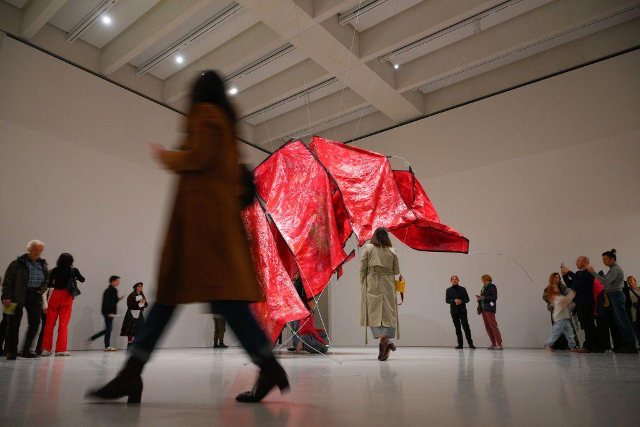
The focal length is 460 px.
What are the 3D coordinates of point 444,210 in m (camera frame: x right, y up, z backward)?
(3.27, 0.07, -12.12)

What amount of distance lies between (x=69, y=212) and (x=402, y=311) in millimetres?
8329

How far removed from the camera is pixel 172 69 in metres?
11.3

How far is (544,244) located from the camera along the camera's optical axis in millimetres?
10305

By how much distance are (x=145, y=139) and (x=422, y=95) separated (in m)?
7.33

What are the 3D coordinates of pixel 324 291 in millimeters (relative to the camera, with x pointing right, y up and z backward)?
(144, -2408, -14148)

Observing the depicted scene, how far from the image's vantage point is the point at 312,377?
3264mm

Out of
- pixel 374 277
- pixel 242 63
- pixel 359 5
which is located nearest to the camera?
pixel 374 277

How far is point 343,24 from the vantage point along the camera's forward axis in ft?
32.0

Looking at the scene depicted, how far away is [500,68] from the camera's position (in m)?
11.4

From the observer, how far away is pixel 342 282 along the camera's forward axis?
14.0m

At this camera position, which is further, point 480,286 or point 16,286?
point 480,286

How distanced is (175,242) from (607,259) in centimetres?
714

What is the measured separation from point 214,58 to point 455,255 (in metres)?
7.65

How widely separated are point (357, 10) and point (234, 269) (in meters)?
8.70

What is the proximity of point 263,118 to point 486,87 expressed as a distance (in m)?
6.31

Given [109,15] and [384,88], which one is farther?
[384,88]

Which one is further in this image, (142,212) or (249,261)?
(142,212)

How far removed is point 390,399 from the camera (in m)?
2.14

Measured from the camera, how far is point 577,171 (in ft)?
33.2

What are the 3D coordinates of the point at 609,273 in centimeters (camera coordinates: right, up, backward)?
(446, -92, -707)

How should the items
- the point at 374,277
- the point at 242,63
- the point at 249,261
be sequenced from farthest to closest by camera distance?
the point at 242,63, the point at 374,277, the point at 249,261

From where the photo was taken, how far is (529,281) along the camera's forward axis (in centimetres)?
1035
